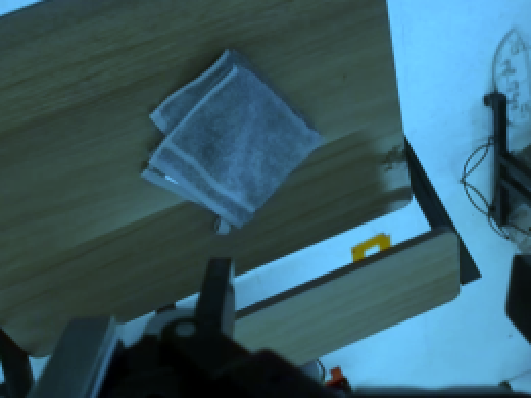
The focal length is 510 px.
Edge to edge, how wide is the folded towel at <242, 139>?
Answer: 7.4 inches
